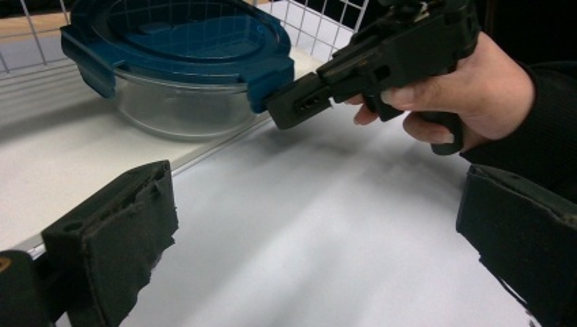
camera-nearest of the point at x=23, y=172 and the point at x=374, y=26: The point at x=23, y=172
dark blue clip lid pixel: x=184, y=41
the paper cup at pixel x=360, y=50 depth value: No paper cup visible
